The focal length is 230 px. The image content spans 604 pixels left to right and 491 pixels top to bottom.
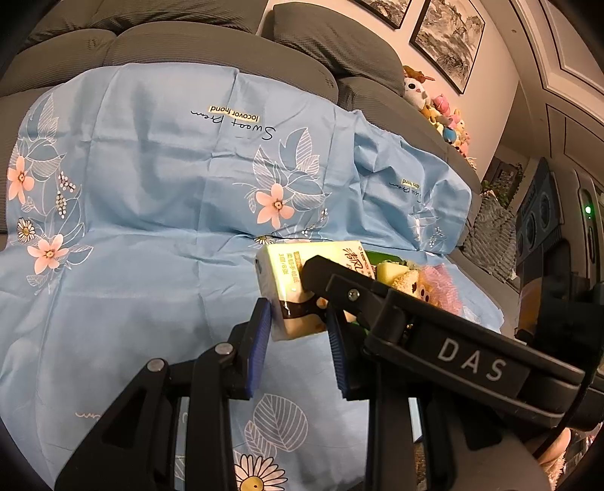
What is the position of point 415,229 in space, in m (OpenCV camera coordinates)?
(0.368, -0.057, 0.693)

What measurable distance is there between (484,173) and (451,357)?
2.306 m

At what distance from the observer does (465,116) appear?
1.098 m

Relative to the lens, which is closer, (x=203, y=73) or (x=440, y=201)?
(x=203, y=73)

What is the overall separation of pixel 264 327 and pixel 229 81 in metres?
0.464

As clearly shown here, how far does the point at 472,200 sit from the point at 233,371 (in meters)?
1.429

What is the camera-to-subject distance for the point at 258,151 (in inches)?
15.94

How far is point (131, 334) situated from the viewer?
0.212 metres

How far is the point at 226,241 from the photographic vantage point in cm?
43.2

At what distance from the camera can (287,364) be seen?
0.262m

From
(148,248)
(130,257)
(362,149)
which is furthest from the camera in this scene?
(362,149)

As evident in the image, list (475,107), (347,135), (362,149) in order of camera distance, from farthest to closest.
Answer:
(475,107) → (362,149) → (347,135)

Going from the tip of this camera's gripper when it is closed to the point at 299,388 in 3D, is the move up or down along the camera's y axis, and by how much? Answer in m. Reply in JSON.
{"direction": "down", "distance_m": 0.131}

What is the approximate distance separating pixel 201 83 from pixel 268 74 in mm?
198

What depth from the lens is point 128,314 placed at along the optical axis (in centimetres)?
23.2

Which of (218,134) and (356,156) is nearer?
(218,134)

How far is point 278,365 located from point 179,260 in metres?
0.235

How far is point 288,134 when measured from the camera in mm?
422

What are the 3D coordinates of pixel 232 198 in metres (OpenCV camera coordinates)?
(-0.127, -0.088, 0.404)

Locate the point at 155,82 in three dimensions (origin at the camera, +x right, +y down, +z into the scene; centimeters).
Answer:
(-26.7, -29.9, 27.6)

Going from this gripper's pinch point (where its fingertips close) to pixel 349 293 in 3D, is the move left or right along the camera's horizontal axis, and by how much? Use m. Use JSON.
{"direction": "right", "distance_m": 0.019}

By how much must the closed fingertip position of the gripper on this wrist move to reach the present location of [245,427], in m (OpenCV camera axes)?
(-0.057, 0.146, 0.045)

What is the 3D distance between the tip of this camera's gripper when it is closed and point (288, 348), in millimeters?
182

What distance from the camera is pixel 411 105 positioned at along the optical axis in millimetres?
782

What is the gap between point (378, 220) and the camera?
2.141ft

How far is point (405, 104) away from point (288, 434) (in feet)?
3.364

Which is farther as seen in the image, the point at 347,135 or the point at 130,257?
the point at 347,135
